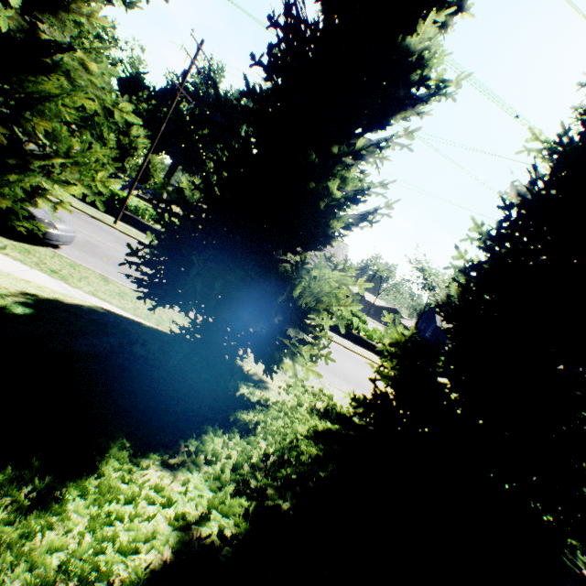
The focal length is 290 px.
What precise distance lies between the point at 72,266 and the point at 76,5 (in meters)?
6.62

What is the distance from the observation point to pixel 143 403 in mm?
3314

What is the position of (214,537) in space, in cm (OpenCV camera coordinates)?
(-58, 181, 217)

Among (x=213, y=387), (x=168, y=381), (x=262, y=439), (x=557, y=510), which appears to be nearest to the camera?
(x=262, y=439)

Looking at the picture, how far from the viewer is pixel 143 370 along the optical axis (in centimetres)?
394

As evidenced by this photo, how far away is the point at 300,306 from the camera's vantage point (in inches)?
174

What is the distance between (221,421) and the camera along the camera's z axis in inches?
146

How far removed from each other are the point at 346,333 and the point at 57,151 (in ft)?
71.1

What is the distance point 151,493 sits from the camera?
2377mm

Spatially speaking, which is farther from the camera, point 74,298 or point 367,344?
point 367,344

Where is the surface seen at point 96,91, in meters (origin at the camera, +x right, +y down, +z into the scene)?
(-3.37, -3.46, 5.03)

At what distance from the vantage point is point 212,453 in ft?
10.4

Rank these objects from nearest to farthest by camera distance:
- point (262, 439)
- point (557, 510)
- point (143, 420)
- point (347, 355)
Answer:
point (143, 420) → point (262, 439) → point (557, 510) → point (347, 355)

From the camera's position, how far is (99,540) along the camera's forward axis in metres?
1.90

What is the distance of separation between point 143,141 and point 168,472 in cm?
4667

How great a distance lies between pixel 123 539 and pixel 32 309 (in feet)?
12.4

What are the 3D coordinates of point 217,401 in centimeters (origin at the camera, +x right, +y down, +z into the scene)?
(-109, 156, 421)

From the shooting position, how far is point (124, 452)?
2.59m

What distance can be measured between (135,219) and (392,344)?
2082cm

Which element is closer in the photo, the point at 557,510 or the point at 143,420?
the point at 143,420

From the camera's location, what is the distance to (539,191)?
6.07 m

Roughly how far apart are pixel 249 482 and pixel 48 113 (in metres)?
5.69

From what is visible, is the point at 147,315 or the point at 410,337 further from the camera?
the point at 147,315
